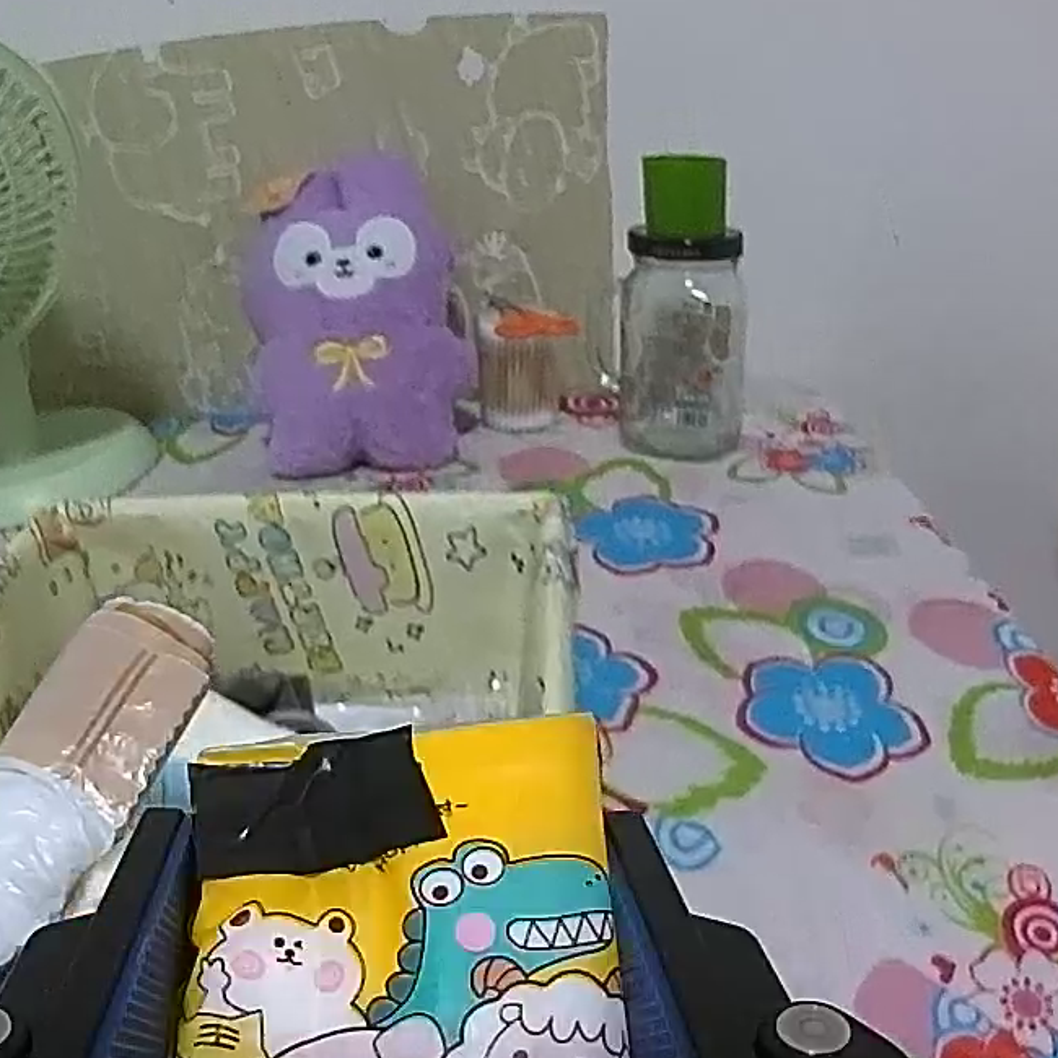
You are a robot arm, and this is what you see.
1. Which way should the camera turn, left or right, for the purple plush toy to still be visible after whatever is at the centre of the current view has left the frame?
left
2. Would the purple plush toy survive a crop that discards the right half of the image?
yes
